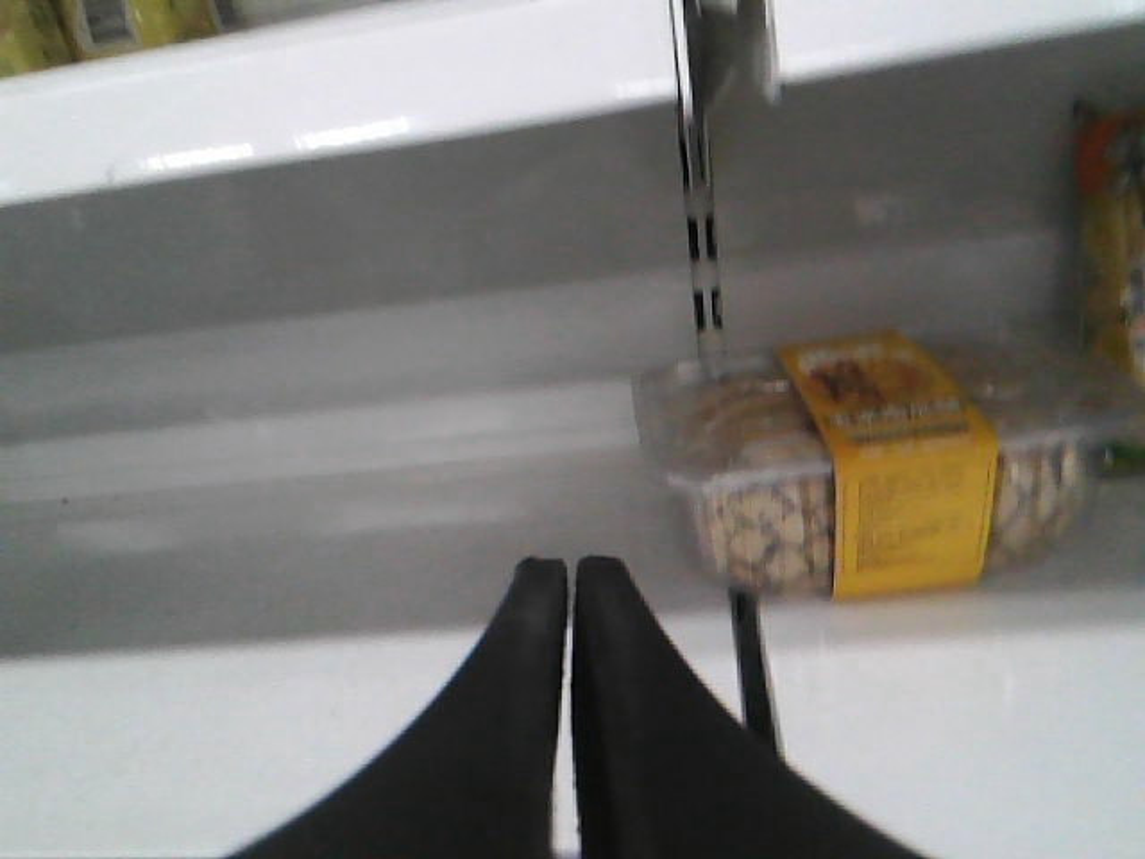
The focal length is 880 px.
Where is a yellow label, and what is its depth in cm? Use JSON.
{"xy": [868, 466], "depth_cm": 40.4}
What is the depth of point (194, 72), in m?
0.235
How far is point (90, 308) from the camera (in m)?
0.665
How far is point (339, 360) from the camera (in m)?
0.656
